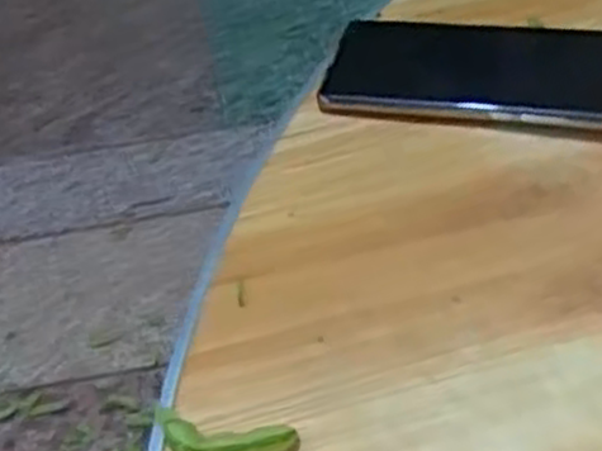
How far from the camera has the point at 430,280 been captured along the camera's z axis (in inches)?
15.90

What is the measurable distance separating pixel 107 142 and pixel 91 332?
352mm

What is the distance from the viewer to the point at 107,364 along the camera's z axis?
128.0 centimetres

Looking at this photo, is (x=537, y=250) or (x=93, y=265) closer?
(x=537, y=250)

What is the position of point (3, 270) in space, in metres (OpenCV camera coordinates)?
(-0.425, 0.064, 1.375)

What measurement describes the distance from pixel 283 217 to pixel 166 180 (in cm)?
106.2

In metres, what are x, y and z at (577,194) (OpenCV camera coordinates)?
(0.124, -0.014, 0.431)

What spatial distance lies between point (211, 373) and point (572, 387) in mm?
139

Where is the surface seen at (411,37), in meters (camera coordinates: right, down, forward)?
(0.058, -0.099, 0.501)

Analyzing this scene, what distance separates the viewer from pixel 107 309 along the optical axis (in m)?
1.328

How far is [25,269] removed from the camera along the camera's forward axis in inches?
54.38

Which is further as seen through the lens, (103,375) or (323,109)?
(103,375)

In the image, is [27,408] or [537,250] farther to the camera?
[27,408]

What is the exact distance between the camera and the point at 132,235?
1424mm

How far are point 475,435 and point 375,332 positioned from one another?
0.197 feet

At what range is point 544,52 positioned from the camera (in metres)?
0.476

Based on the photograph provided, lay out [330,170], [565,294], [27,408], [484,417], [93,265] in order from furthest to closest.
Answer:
[93,265]
[27,408]
[330,170]
[565,294]
[484,417]

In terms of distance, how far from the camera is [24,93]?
5.024 feet

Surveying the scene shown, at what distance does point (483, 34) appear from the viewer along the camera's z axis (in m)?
0.499

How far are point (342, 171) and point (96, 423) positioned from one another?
2.822 ft

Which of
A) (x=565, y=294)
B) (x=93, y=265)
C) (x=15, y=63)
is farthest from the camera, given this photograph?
(x=15, y=63)

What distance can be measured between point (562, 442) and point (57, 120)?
1315 millimetres

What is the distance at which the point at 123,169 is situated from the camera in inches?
58.52
